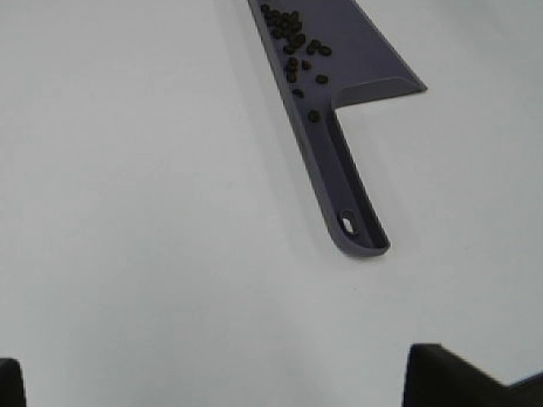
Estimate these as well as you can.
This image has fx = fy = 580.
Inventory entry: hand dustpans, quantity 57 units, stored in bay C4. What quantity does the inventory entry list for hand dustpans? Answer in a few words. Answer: 57 units
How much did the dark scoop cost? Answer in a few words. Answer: Can't tell from the photo.
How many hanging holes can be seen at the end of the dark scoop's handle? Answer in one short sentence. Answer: There is one hole at the end of the handle.
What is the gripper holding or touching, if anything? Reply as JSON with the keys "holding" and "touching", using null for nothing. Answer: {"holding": null, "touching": null}
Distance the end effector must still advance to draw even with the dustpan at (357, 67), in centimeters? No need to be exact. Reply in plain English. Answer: The gripper's remaining advance to be level with the dustpan at (357, 67) is 38 cm.
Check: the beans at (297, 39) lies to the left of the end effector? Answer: no
